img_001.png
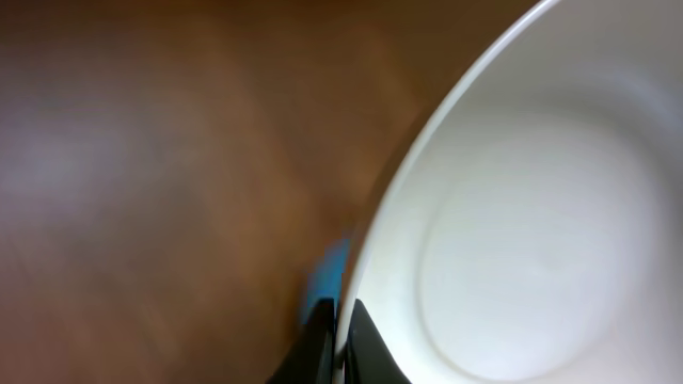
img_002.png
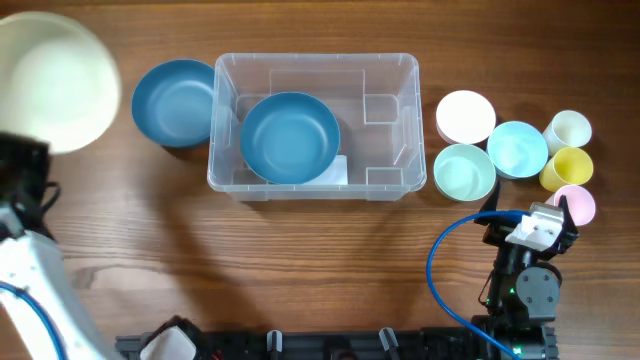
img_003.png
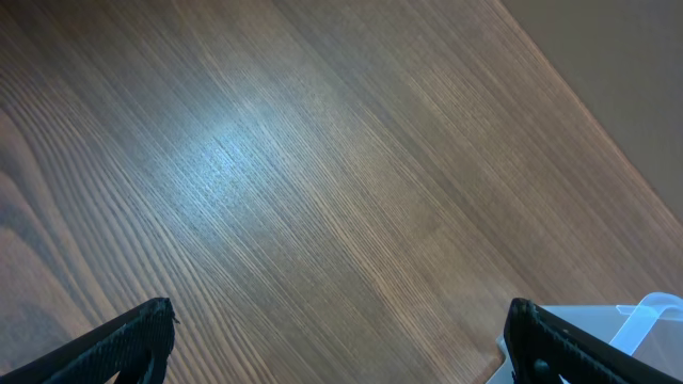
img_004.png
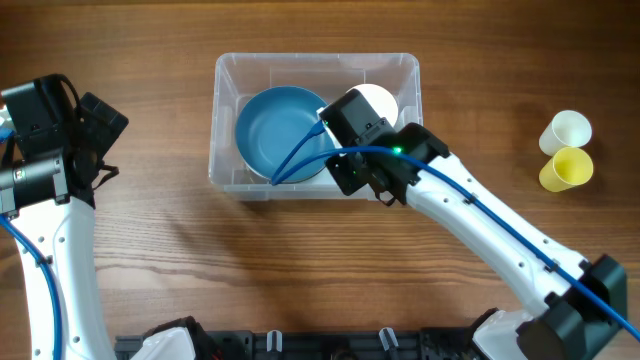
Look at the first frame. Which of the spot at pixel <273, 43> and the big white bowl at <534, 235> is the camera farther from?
spot at pixel <273, 43>
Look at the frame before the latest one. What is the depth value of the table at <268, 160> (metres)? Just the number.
0.351
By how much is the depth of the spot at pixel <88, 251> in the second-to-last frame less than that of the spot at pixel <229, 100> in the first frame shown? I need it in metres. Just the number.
0.065
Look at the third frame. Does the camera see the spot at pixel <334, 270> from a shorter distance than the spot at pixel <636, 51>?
yes
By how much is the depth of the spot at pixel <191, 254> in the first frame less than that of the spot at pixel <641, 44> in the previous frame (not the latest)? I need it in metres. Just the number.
0.092
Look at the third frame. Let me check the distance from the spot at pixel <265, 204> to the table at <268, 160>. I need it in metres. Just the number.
0.045
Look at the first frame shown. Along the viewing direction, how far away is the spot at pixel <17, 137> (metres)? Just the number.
0.251
